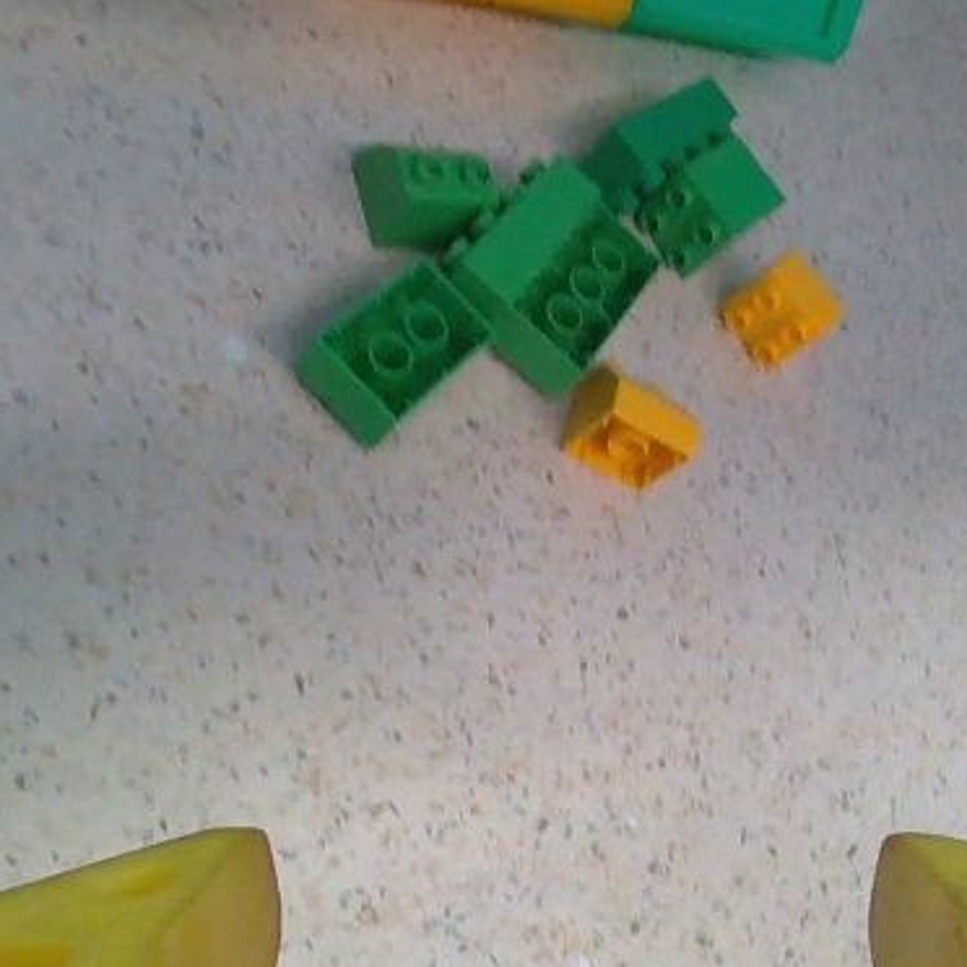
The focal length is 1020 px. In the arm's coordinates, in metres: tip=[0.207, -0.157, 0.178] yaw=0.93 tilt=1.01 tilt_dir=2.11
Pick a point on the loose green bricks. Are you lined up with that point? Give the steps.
Loose green bricks: pixel (536, 284)
Going straight down, the gripper lands at: (182, 932)
Offset right in the picture ≈ 0.075 m
Offset up in the picture ≈ 0.194 m
Picture right, in the arm's axes = (cos(yaw), sin(yaw)) = (cos(0.93), sin(0.93)) = (0.598, 0.802)
Picture up, in the arm's axes = (-sin(yaw), cos(yaw)) = (-0.802, 0.598)
Move = offset right × picture right + offset up × picture up = 0.075 × (0.598, 0.802) + 0.194 × (-0.802, 0.598) = (-0.111, 0.176) m
New position = tip + move = (0.207, -0.157) + (-0.111, 0.176) = (0.096, 0.019) m
Length of the move = √((-0.111)² + 0.176²) = 0.208 m
Lined up (within 0.02 m)? 0.208 ≥ 0.02, so no
